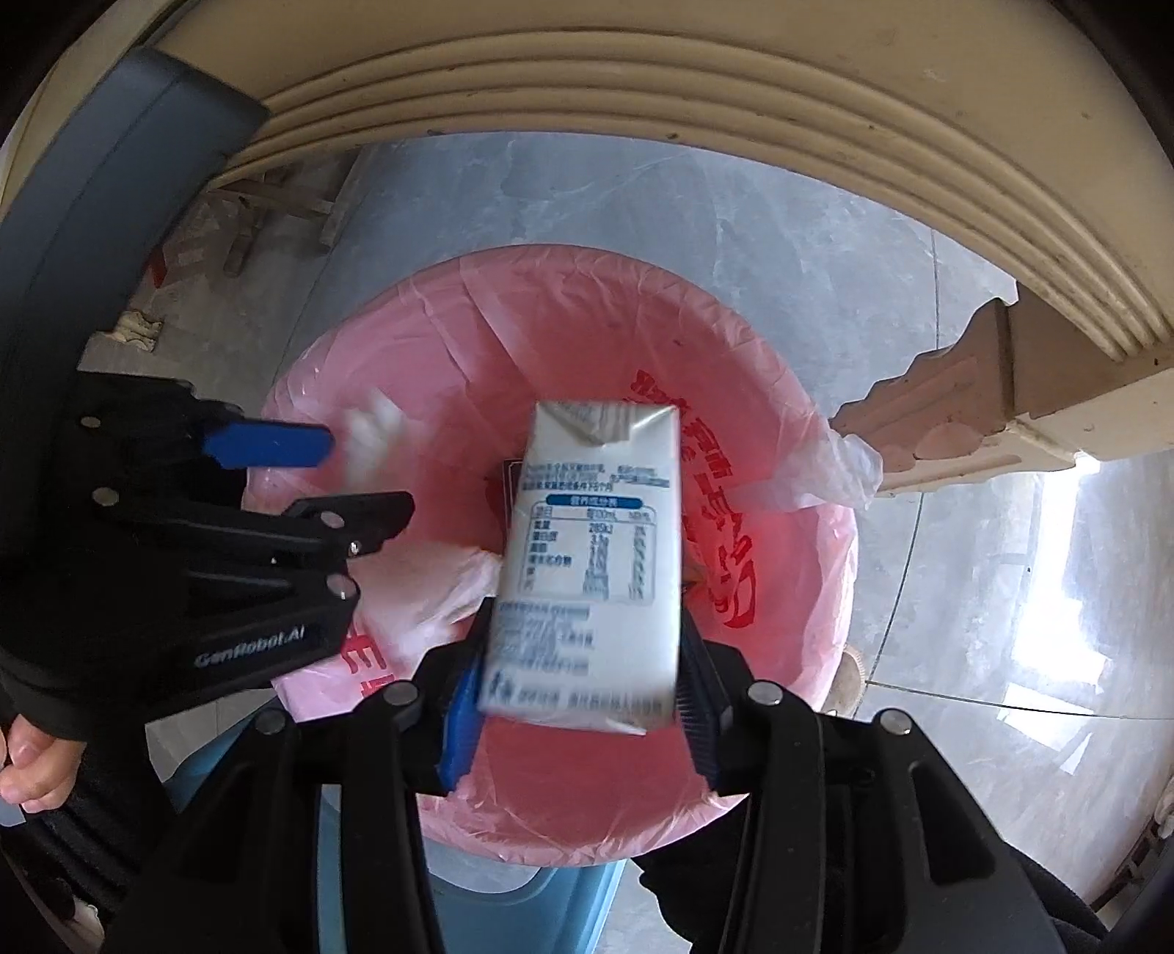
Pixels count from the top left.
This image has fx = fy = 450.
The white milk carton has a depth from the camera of 3.7 inches.
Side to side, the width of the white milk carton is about 1.5 inches.
